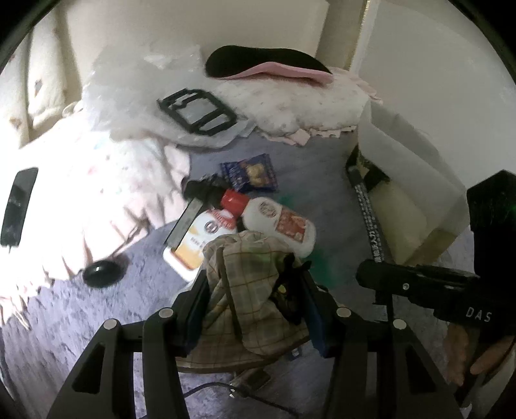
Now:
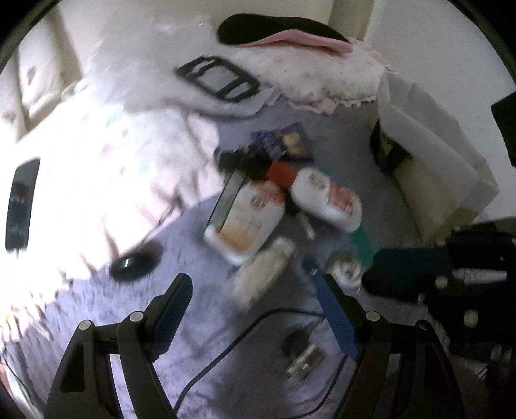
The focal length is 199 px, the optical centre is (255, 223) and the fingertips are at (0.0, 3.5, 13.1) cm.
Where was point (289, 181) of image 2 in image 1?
[241, 208]
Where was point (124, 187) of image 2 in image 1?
[100, 206]
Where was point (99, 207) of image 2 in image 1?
[80, 219]
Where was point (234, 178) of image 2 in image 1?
[193, 205]
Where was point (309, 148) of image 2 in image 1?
[272, 178]
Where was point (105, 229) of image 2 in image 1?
[84, 239]
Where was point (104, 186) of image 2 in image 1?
[85, 203]
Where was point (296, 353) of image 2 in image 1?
[237, 371]
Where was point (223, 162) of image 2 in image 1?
[188, 190]
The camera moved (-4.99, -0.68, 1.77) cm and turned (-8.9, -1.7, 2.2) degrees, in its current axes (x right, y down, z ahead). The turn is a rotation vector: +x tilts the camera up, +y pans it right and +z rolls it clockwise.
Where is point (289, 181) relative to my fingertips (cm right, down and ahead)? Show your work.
Match in image 1: (241, 208)
Lens distortion: small
With the camera's turn undone = (241, 208) rotated by (8.9, 1.7, -2.2) degrees = (245, 177)
Disparity in x = 245 − 289 = -44 px
Pixels from centre = 245 − 255 = -10 px
Depth = (focal length × move right − pixels from centre × move ahead) ÷ disparity = (199 × (-4.99) − (-10) × 1.77) ÷ (-44) = (-993.01 − (-17.7)) ÷ (-44) = -975.31 ÷ (-44) = 22.2 cm
Right of the camera ≈ 3.8 cm
Down from the camera ≈ -4.9 cm
Offset = (right, down, depth) − fingertips = (3.8, -4.9, 22.2) − (0.0, 3.5, 13.1) = (3.8, -8.4, 9.1) cm
Would the fingertips close on that exact spot? no
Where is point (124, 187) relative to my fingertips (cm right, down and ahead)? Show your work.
Match in image 1: (100, 206)
Lens distortion: too large to triangulate
Depth by eye ≈ 18.9 cm
Right of the camera ≈ -15.0 cm
Down from the camera ≈ -4.2 cm
Offset = (right, down, depth) − fingertips = (-15.0, -4.2, 18.9) − (0.0, 3.5, 13.1) = (-15.0, -7.7, 5.8) cm
Would the fingertips close on that exact spot? no
